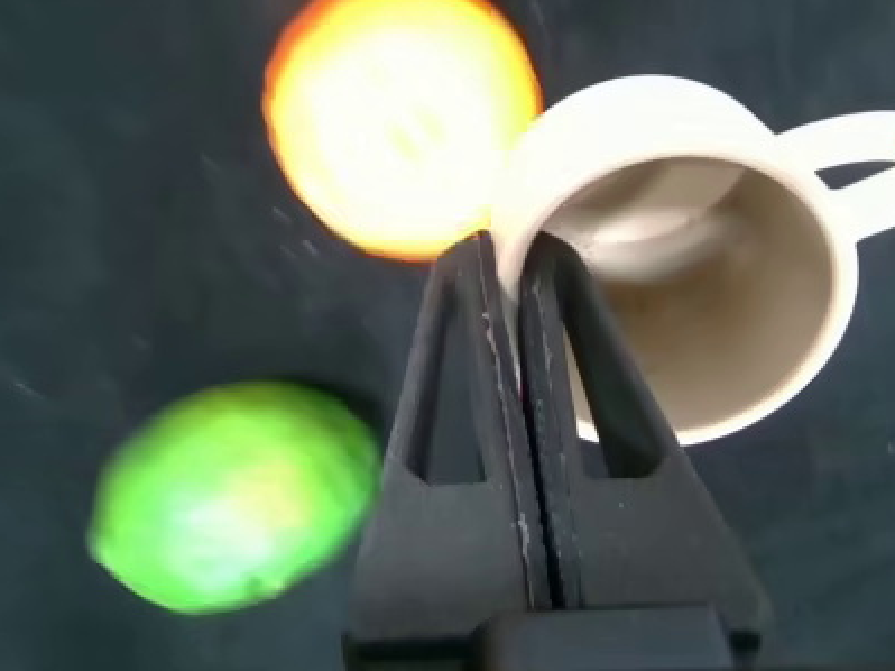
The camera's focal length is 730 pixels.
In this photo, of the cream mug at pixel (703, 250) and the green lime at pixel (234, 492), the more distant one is the green lime.
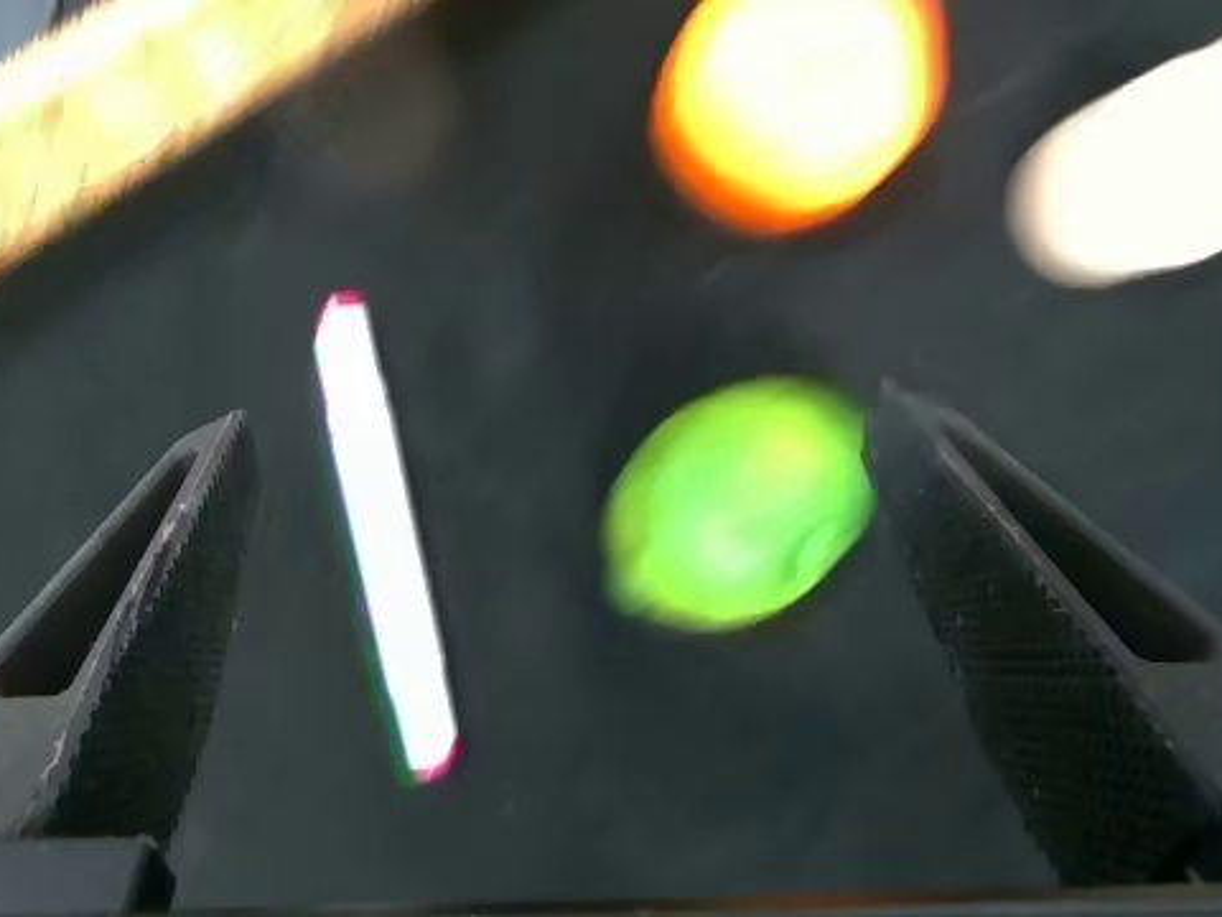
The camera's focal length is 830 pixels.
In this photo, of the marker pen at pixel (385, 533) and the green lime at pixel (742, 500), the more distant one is the marker pen.
